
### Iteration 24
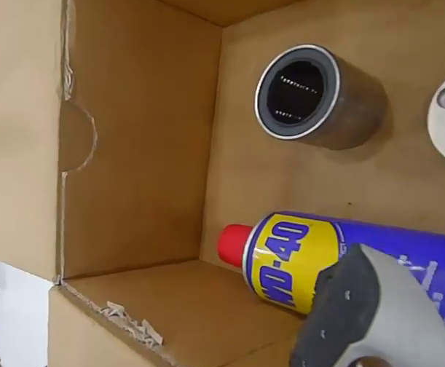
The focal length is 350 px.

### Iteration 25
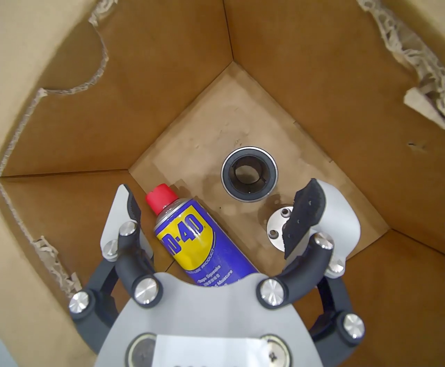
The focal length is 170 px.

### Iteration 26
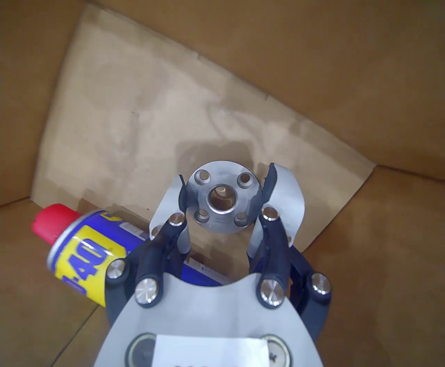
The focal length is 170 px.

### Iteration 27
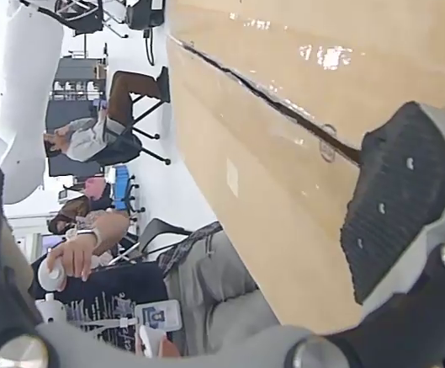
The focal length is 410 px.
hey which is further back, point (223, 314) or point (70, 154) point (70, 154)
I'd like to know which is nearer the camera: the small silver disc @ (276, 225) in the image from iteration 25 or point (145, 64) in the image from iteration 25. point (145, 64) in the image from iteration 25
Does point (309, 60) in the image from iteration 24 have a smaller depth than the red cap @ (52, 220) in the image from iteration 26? no
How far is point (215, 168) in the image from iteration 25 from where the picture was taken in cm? about 22.7 cm
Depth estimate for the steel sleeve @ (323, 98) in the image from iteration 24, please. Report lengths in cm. about 20.8 cm
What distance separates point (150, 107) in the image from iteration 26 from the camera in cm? about 14.4 cm
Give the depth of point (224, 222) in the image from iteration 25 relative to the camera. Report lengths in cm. about 23.0 cm
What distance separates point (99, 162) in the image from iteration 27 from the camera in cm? about 310.0 cm
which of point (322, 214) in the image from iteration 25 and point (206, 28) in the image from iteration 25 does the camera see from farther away point (206, 28) in the image from iteration 25
